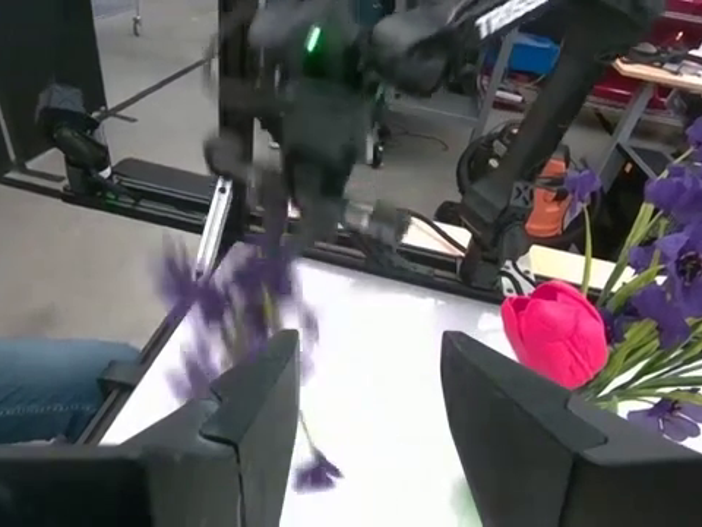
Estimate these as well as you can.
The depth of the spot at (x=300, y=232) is 38.6 centimetres.
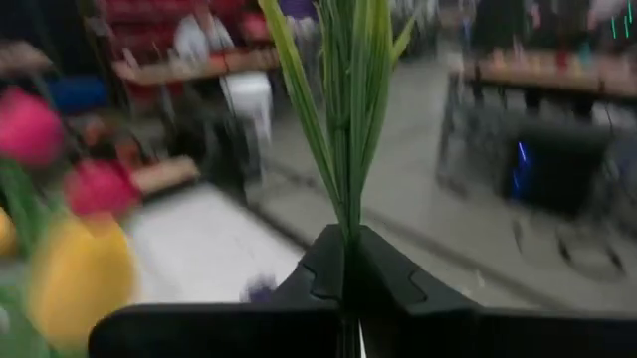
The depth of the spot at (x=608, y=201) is 210.5 centimetres.
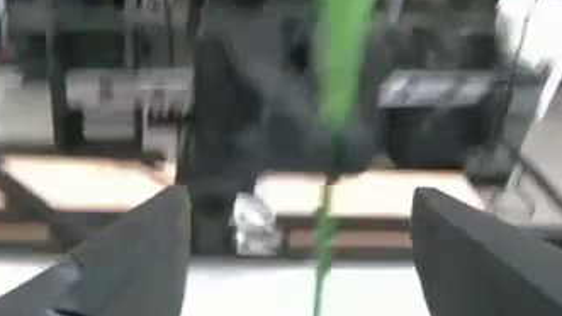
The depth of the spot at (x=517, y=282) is 7.4 centimetres.
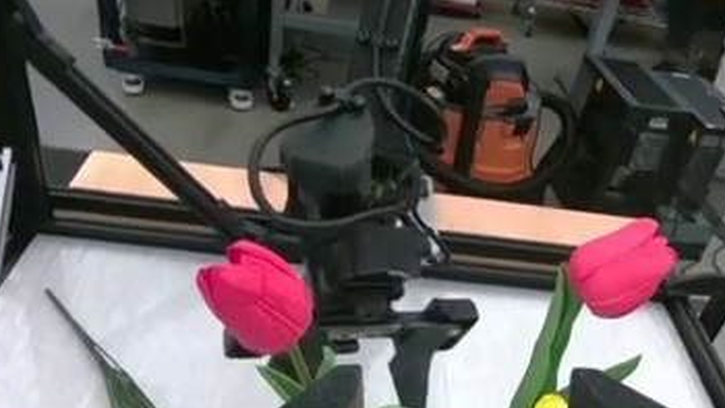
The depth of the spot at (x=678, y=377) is 66.5 centimetres.
